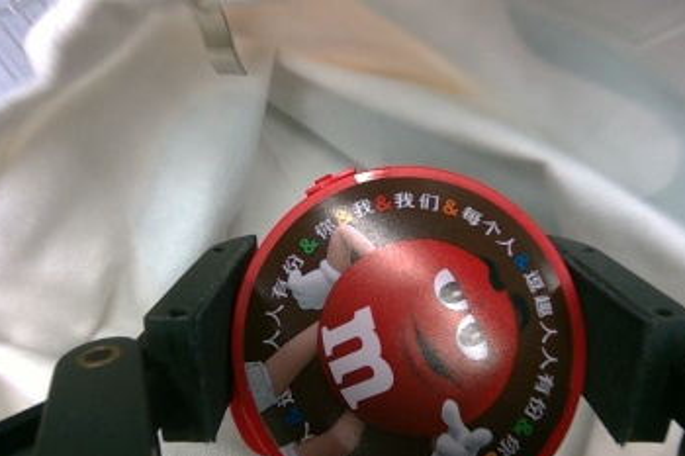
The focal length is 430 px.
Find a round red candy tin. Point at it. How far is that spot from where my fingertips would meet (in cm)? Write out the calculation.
Where the fingertips would meet: pixel (394, 259), depth ≈ 11.2 cm
Round red candy tin: pixel (410, 357), depth ≈ 6.8 cm
Forward = object depth - fingertip depth = 6.8 - 11.2 = -4.4 cm
Right of the fingertips ≈ -0.1 cm
Down from the fingertips ≈ 1.3 cm
Straight-line distance = sqrt(forward^2 + right^2 + down^2) = sqrt((-4.4)^2 + (-0.1)^2 + 1.3^2) = 4.6 cm
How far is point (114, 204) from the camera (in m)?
0.136
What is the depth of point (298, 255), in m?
0.071
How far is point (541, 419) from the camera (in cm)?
6.7
